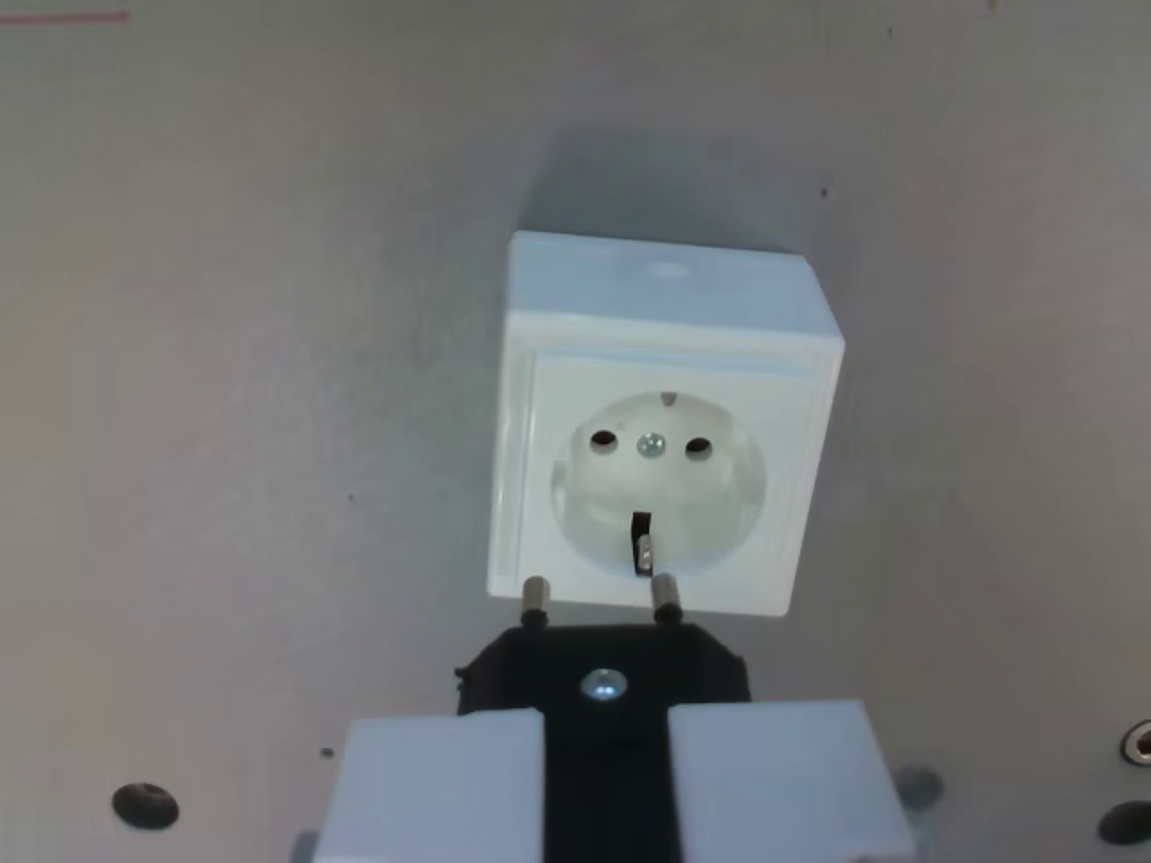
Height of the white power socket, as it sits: 5.2 cm.
